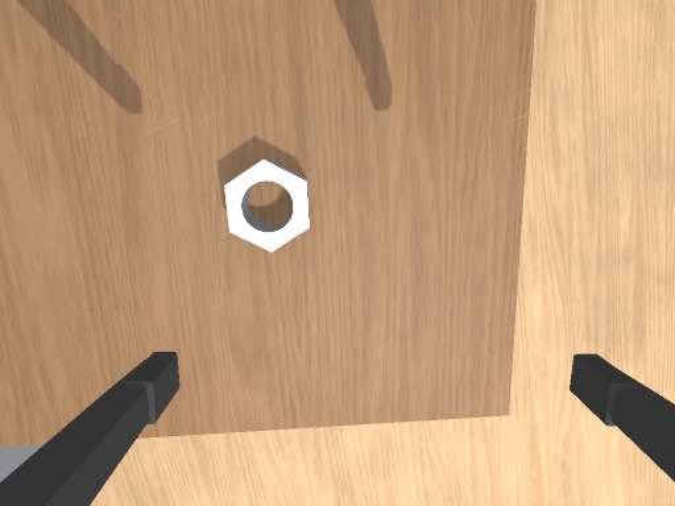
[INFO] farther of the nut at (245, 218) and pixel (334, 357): pixel (334, 357)
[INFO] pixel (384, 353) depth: 24.5 centimeters
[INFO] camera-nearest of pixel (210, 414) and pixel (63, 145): pixel (63, 145)
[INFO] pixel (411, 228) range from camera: 22.9 centimeters
